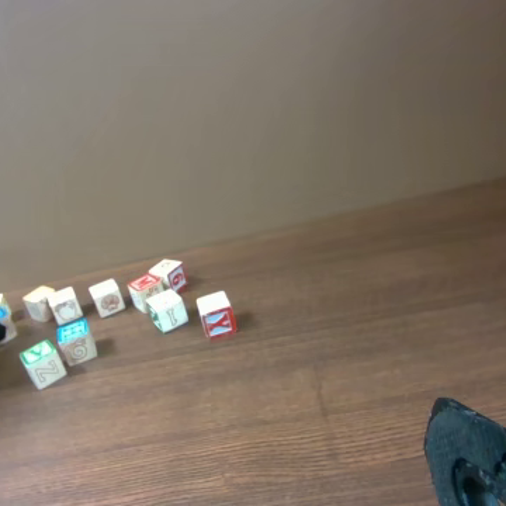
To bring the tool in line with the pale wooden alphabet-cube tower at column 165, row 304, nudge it left.
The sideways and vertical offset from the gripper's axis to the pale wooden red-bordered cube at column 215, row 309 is 0.7 cm to the right and 15.8 cm down.
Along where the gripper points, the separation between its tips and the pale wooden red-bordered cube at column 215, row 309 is 29.8 cm.
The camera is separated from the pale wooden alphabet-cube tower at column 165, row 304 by 46.4 cm.
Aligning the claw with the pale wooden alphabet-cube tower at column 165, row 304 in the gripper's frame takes 4.4 cm to the left and 17.0 cm down.
